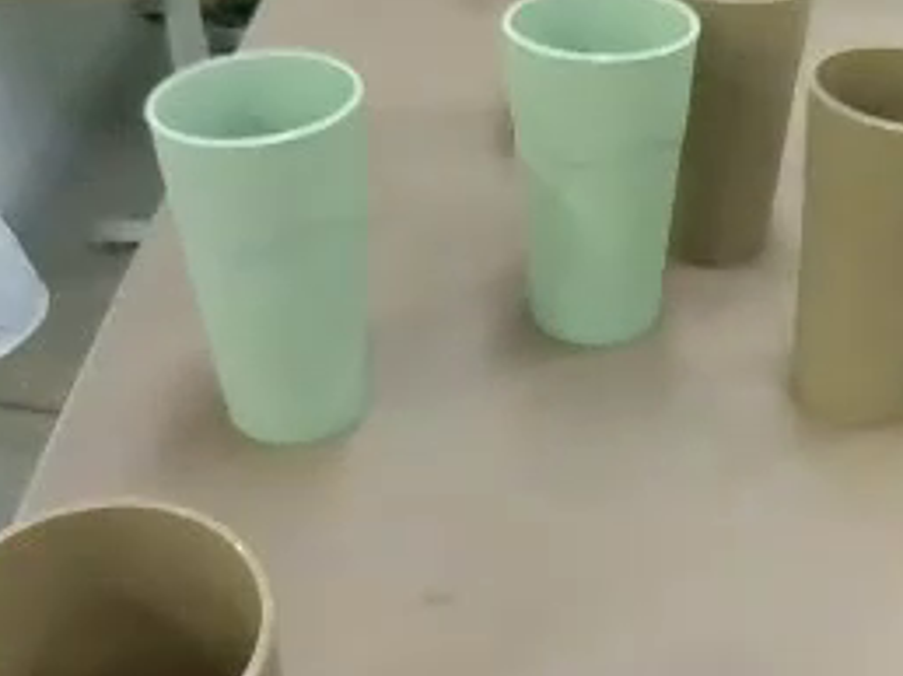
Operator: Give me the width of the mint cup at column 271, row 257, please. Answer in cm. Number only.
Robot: 7.6
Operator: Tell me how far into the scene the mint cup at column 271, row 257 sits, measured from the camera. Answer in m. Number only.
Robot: 0.504
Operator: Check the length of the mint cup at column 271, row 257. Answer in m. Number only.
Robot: 0.171
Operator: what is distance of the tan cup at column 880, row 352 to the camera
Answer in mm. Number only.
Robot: 546
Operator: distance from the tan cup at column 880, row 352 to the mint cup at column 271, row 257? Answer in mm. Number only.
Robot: 266
